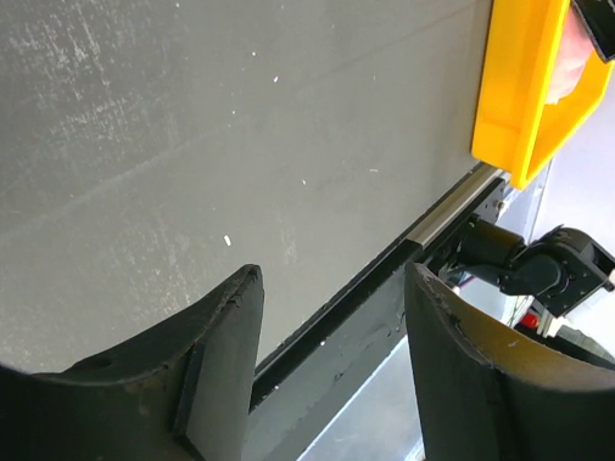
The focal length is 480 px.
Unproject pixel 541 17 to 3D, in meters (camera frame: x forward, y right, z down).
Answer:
(0.352, 0.181, -0.165)

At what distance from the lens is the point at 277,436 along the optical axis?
40.3cm

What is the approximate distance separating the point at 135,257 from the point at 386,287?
27.5 centimetres

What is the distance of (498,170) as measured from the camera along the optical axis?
21.12 inches

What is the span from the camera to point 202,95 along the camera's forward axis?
0.214 meters

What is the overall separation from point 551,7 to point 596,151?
0.428m

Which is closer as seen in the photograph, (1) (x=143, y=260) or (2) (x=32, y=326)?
(2) (x=32, y=326)

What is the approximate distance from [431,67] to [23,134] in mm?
282

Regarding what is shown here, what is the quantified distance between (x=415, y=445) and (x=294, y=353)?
0.561m

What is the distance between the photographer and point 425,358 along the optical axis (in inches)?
4.56

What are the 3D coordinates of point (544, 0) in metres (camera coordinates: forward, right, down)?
(0.344, 0.180, -0.175)

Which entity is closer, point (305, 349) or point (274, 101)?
point (274, 101)

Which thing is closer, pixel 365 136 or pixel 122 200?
pixel 122 200

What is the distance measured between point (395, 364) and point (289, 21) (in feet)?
1.404

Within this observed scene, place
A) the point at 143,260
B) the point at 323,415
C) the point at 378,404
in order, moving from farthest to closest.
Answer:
1. the point at 378,404
2. the point at 323,415
3. the point at 143,260

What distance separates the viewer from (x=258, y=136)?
0.250 m

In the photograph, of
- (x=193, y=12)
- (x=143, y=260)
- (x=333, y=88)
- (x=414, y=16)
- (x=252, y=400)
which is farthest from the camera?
(x=252, y=400)

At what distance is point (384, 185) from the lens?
1.225ft

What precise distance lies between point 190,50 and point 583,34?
1.098 ft

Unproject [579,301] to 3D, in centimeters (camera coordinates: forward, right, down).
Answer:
(44.5, 26.1, 6.8)

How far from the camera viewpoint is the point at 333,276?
372 millimetres

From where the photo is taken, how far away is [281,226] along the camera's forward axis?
0.977 ft

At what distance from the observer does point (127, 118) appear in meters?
0.192
